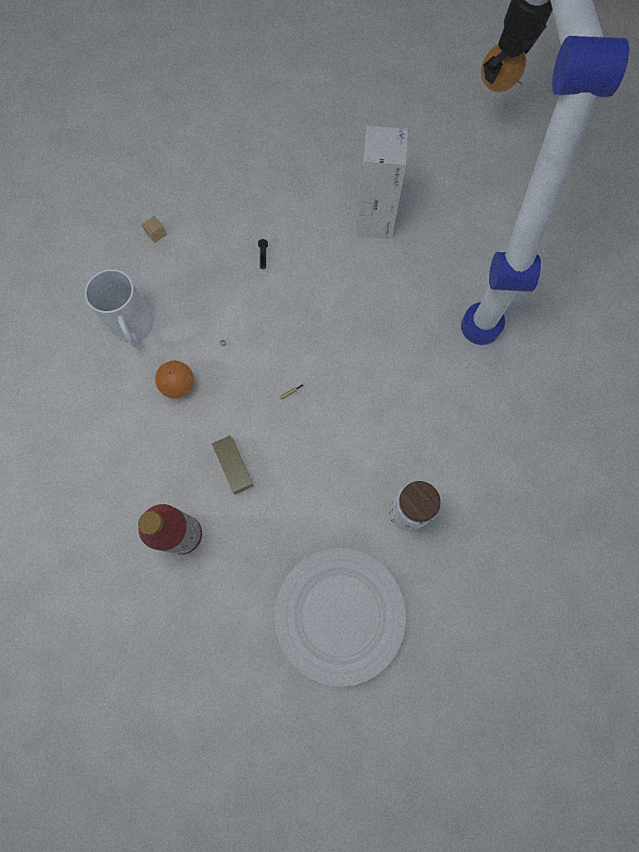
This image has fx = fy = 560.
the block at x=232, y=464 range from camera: 36in
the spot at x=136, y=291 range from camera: 36in
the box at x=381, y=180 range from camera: 36in
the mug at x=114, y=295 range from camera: 39in
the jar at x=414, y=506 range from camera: 31in
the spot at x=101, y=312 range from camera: 35in
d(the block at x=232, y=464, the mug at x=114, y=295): 15in
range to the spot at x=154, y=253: 42in
